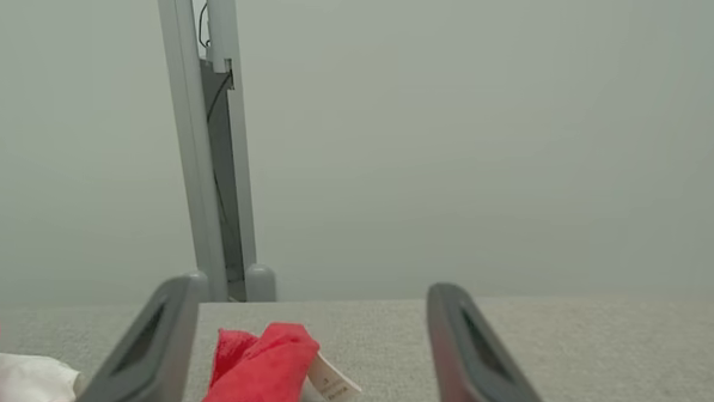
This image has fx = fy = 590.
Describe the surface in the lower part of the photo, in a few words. Light grey, finely speckled surface
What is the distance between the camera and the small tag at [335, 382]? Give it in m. 0.288 m.
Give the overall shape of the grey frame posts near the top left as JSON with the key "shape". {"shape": "long, straight and narrow"}
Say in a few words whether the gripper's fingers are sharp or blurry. Blurry and out of focus
